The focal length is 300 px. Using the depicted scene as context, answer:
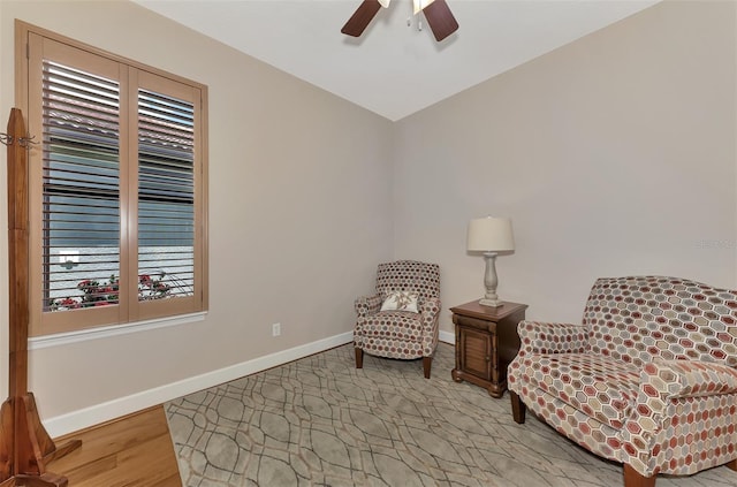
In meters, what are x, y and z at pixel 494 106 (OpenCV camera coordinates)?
(1.31, -1.43, 3.11)

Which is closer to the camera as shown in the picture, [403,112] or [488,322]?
[488,322]

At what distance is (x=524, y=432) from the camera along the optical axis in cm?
192

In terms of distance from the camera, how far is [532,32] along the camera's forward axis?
8.09 feet

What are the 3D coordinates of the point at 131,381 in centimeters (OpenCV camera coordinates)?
(-170, 99, 214)

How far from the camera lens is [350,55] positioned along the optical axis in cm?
275

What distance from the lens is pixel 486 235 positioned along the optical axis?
257 cm

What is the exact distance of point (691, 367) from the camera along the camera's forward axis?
54.4 inches

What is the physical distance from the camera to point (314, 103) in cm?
323

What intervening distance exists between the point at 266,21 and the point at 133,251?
6.60ft

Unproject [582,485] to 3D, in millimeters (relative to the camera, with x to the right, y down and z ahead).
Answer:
(1076, 1218, 1507)

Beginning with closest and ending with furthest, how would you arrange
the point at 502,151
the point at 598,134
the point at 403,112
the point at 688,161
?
the point at 688,161 → the point at 598,134 → the point at 502,151 → the point at 403,112

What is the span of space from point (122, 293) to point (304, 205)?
1.66 m

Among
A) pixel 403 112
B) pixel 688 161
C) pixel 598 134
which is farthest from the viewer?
pixel 403 112

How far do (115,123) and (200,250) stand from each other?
1.04m

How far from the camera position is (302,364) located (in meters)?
2.93

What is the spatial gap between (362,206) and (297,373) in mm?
2011

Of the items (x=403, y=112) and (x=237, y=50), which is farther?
(x=403, y=112)

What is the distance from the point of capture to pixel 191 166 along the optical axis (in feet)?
7.97

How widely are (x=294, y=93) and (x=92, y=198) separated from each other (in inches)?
76.7

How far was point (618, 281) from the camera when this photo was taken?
7.17ft

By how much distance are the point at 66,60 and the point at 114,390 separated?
7.20 feet

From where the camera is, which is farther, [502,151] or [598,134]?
[502,151]
